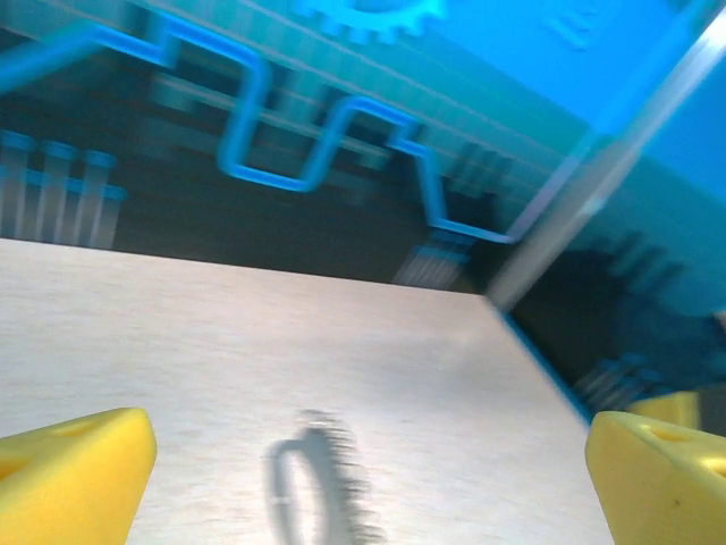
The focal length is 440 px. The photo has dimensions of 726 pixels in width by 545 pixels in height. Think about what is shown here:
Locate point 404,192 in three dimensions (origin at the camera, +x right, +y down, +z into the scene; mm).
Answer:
(66, -126, 703)

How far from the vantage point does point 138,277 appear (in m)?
0.549

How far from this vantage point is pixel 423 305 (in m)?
0.832

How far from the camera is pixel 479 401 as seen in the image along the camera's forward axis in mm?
684

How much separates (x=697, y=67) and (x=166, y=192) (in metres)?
0.849

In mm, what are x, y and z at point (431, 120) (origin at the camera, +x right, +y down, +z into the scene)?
(99, -217, 635)

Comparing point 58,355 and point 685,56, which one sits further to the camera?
point 685,56

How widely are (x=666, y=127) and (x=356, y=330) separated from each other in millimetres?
648

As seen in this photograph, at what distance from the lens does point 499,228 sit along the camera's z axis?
2.823 feet

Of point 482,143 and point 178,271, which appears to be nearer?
point 178,271

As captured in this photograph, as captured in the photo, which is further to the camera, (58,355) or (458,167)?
(458,167)

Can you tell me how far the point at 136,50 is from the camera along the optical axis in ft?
1.430

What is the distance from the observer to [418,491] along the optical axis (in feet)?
1.636

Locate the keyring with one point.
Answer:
(306,483)

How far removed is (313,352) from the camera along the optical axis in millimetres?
595

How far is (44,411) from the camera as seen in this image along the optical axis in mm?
378

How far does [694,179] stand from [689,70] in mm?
182

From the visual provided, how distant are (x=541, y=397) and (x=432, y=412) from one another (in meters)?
0.277
